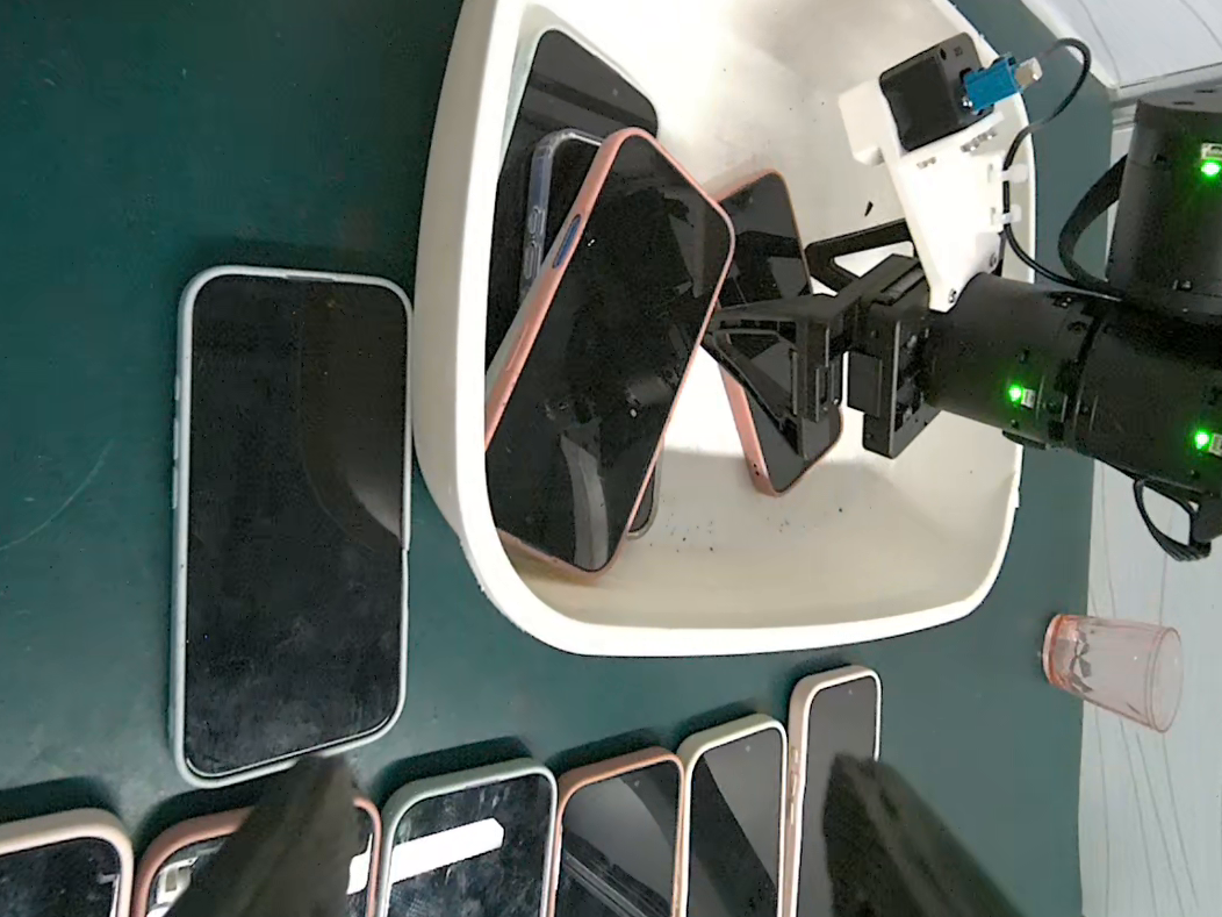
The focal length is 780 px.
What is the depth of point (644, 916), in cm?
7.0
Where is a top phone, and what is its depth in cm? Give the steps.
Pixel: (601, 344)
Endpoints: (523, 546), (670, 157)
Size in the image = sqrt((670 - 523)^2 + (546 - 157)^2) = 416 px
True size ≈ 14.7 cm
Depth = focal length * true size / size in the image = 780 * 14.7 / 416 = 27.6 cm
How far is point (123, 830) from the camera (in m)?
0.226
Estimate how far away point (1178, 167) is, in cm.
22.3
